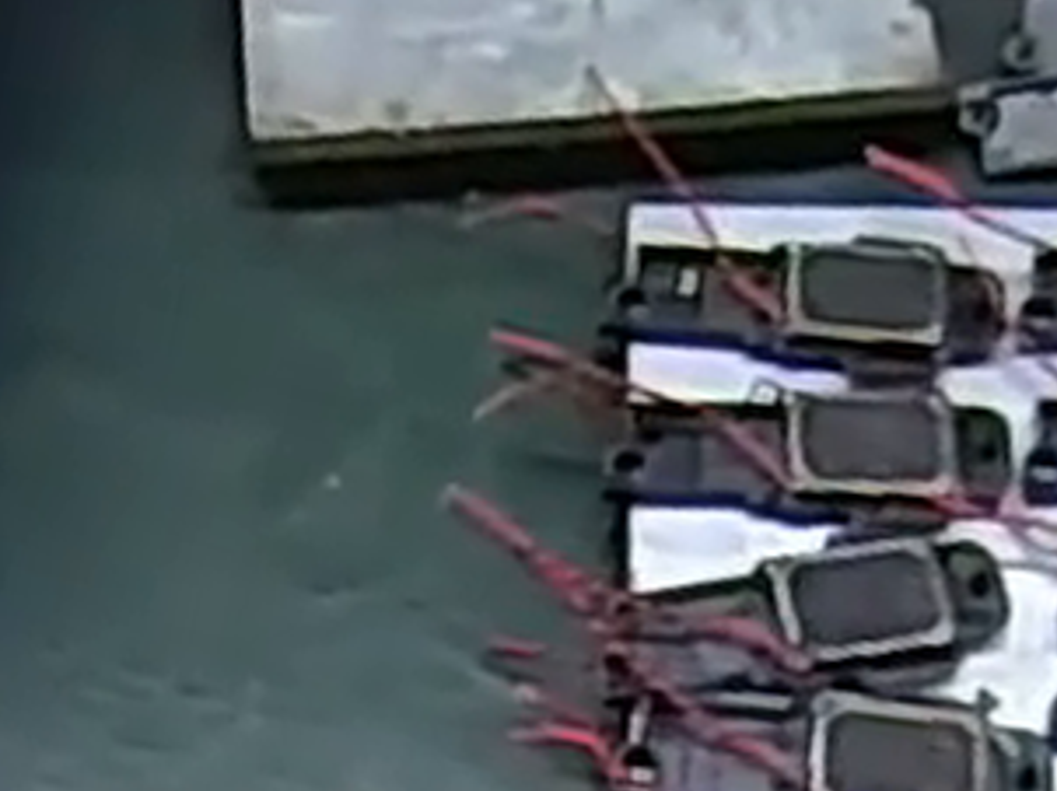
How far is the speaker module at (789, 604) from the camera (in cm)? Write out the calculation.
Opposite edges: (617, 625), (1009, 604)
Physical size ≈ 3.8 cm
Apparent size = √((1009 − 617)² + (625 − 604)²) = 393 px
Focal length ≈ 2770 px
Distance = focal length × physical size ÷ apparent size = 2770 × 3.8 ÷ 393 = 26.8 cm
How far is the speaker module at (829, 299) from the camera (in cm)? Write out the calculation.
Opposite edges: (617, 289), (999, 311)
Physical size ≈ 4.0 cm
Apparent size = √((999 − 617)² + (311 − 289)²) = 383 px
Distance = focal length × physical size ÷ apparent size = 2770 × 4.0 ÷ 383 = 28.9 cm
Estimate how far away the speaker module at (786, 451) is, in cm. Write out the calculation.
Opposite edges: (612, 456), (1016, 456)
Physical size ≈ 4.1 cm
Apparent size = 1016 − 612 = 404 px
Distance = focal length × physical size ÷ apparent size = 2770 × 4.1 ÷ 404 = 28.1 cm
